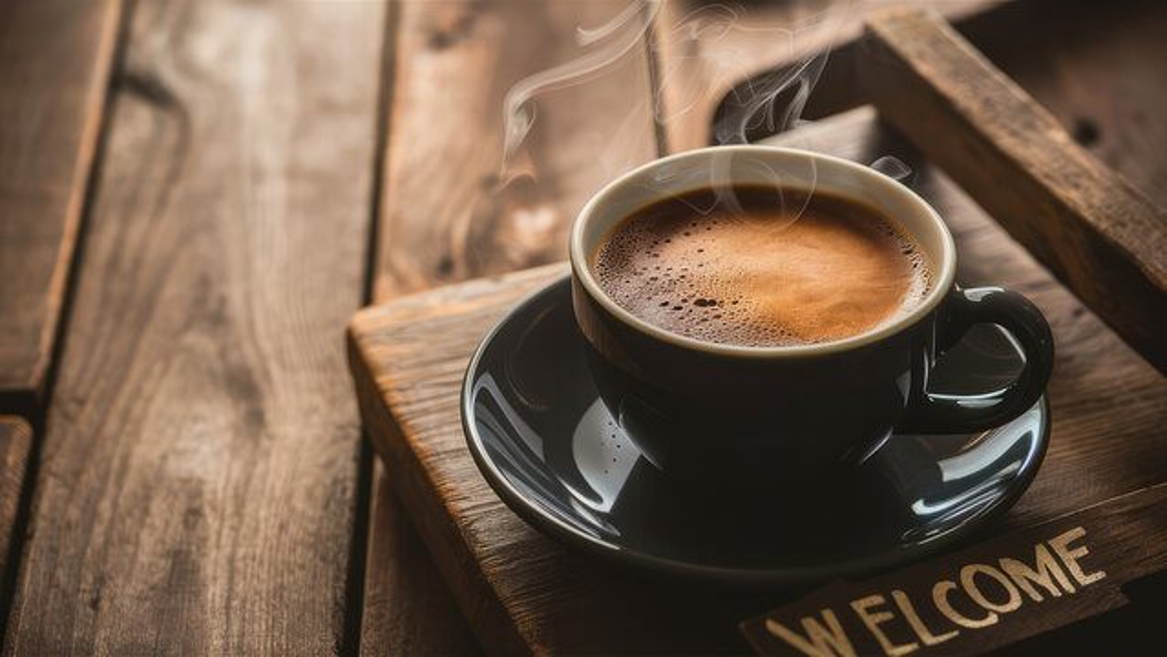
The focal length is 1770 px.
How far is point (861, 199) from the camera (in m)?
0.464
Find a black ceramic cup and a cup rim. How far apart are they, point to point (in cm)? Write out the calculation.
Black ceramic cup: pixel (800, 380), depth ≈ 40.0 cm
Cup rim: pixel (744, 349), depth ≈ 39.6 cm
Offset across the image ≈ 1.5 cm
Depth offset = 40.0 - 39.6 = 0.4 cm
Total distance = √(offset across the image² + depth offset²) = √(1.5² + 0.4²) = 1.6 cm
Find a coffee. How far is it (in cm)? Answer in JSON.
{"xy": [760, 265], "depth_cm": 45.6}
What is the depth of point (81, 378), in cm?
55.7
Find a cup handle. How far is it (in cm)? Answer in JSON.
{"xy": [996, 400], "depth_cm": 42.4}
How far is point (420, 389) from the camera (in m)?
0.490
